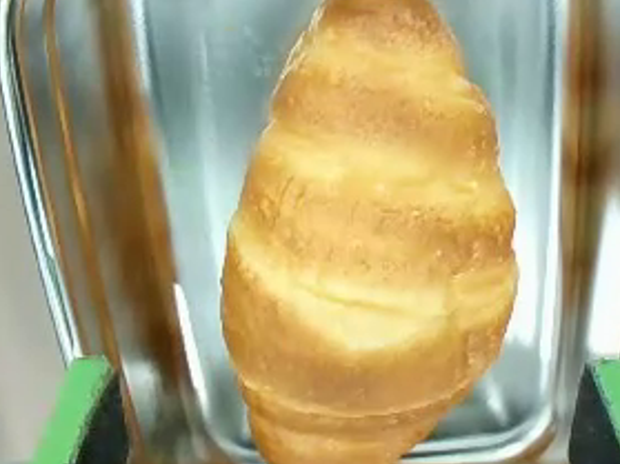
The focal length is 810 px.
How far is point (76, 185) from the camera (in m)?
0.159
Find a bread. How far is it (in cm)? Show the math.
Location: (372, 265)
Opposite edges: (227, 241), (512, 241)
Apparent span = 512 - 227 = 285 px
Physical span ≈ 6.1 cm
Distance = focal length · physical span / apparent span = 810 · 6.1 / 285 = 17.3 cm
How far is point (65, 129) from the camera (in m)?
0.153
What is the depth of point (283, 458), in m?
0.195
